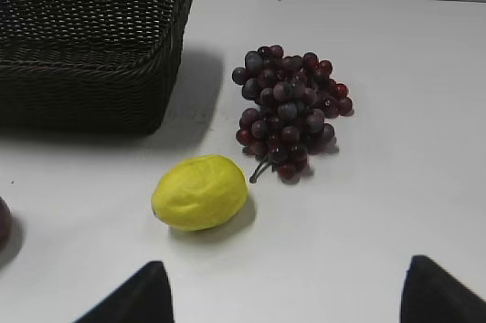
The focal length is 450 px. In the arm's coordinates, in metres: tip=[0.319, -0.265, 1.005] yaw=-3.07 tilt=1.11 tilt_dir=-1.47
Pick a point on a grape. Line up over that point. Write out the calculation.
Grape: at (290, 110)
Where the gripper would land: below the image
Offset right in the image ≈ -0.004 m
Offset up in the image ≈ 0.273 m
Image right, in the arm's axes = (cos(yaw), sin(yaw)) = (cos(-3.07), sin(-3.07)) = (-0.997, -0.072)
Image up, in the arm's axes = (-sin(yaw), cos(yaw)) = (0.072, -0.997)
Move = offset right × image right + offset up × image up = -0.004 × (-0.997, -0.072) + 0.273 × (0.072, -0.997) = (0.024, -0.272) m
New position = tip + move = (0.319, -0.265) + (0.024, -0.272) = (0.343, -0.537) m
Length of the move = √(0.024² + (-0.272)²) = 0.273 m
Lined up before the move (within 0.02 m)? 0.273 ≥ 0.02, so no
